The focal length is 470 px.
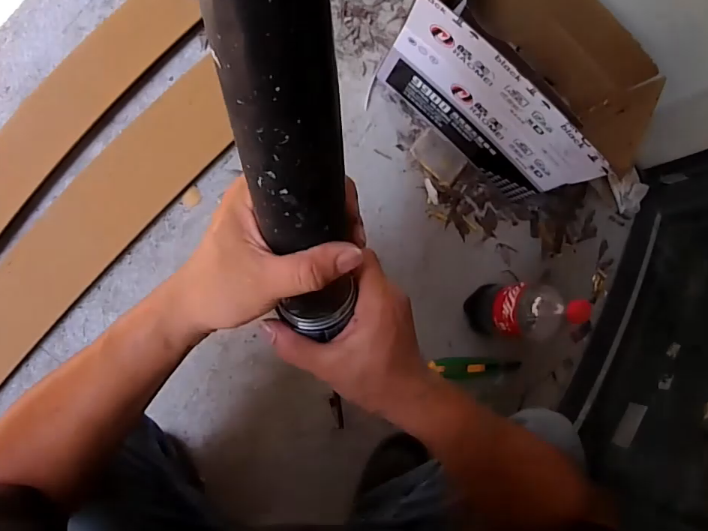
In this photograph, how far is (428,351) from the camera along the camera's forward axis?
0.826 m

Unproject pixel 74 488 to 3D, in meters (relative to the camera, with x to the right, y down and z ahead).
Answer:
(-0.194, 0.170, 0.265)

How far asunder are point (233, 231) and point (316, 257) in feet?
0.172

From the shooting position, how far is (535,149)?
2.181 ft

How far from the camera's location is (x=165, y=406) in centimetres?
71.7

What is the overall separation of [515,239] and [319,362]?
2.144 ft

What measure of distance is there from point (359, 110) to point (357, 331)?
0.585 meters

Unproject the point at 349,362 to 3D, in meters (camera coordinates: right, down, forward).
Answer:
(-0.002, 0.070, 0.331)

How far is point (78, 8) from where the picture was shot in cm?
69.2

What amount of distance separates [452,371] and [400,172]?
371 mm

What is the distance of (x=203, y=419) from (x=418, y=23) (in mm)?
702

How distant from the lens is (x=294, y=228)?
241mm

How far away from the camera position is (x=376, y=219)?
0.809 m

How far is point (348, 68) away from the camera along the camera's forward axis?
81.1cm

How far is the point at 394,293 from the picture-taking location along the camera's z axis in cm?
34.7

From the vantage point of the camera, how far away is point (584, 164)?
593 mm

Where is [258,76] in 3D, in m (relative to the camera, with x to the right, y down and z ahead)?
(-0.035, -0.073, 0.166)
